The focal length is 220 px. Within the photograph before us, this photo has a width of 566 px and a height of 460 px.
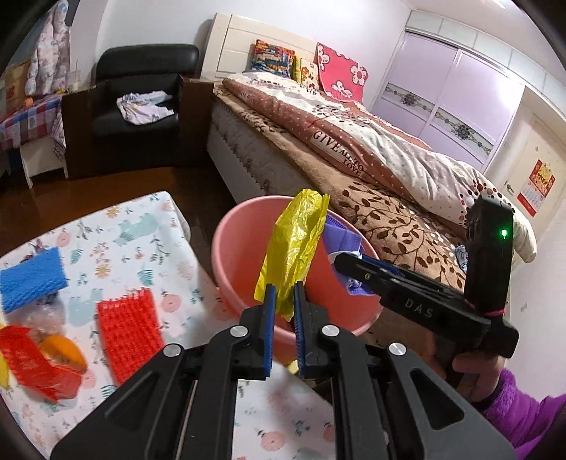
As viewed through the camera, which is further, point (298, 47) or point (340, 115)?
point (298, 47)

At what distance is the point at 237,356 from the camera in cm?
7.0

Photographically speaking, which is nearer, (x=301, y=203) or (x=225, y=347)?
(x=225, y=347)

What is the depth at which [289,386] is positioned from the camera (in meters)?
0.166

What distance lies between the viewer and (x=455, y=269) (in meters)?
0.369

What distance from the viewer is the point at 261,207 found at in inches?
12.14

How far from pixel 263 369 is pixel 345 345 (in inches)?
1.20

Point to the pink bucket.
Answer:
(233, 258)

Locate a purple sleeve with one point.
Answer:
[523, 425]

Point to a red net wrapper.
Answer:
(31, 364)

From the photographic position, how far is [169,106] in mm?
990

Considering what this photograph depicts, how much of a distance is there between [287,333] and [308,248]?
0.271ft

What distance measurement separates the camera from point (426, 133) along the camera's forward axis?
6.631 ft

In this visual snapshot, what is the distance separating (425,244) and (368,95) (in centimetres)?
272.0

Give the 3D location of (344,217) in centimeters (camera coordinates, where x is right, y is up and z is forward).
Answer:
(13.2, 3.4, 46.0)

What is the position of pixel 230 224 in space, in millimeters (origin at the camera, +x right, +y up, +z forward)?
(-65, 11, 259)

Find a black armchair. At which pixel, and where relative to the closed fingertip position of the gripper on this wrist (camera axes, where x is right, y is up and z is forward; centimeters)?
[142, 91], offset (-95.2, 98.5, 86.3)

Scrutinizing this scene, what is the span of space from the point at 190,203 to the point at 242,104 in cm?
54.3

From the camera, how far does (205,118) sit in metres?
1.066

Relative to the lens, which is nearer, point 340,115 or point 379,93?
point 340,115

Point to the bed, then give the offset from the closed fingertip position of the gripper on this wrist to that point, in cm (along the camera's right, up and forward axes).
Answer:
(389, 170), offset (26.7, 19.5, 35.8)

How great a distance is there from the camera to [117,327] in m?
0.139

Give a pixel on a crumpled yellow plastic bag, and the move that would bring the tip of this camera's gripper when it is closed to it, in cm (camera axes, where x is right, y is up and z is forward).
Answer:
[293,248], offset (0.6, 2.5, 0.8)
